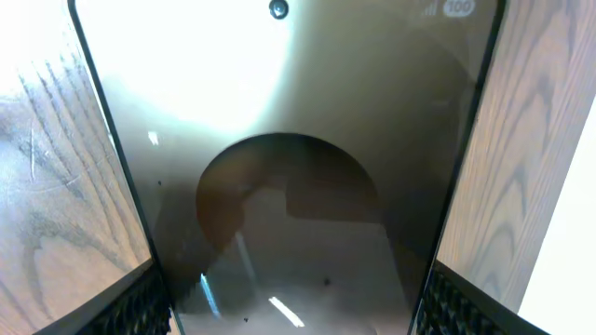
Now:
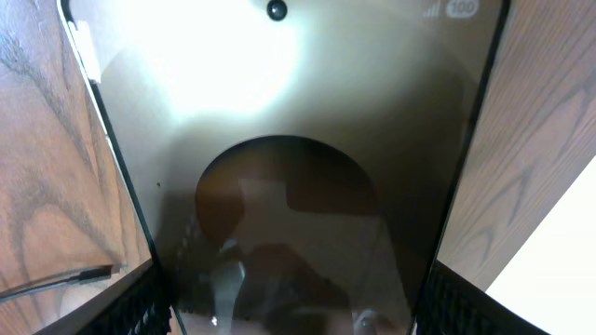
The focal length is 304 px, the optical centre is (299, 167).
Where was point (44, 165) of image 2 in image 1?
hidden
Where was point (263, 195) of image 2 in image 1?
moved
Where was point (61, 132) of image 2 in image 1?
[117, 272]
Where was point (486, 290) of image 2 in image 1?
[530, 280]
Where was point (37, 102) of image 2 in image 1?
[96, 258]
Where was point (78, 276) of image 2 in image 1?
out of view
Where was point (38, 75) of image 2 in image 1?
[93, 240]
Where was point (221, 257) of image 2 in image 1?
moved
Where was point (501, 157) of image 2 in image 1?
[487, 169]
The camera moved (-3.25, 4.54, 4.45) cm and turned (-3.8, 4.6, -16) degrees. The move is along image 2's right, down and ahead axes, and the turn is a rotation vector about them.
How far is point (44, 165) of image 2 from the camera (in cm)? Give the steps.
Match in image 1: hidden, so can't triangulate
Depth: about 20.1 cm
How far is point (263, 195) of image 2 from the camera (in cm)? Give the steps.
Match in image 1: it moved, so can't triangulate
Depth: about 7.7 cm
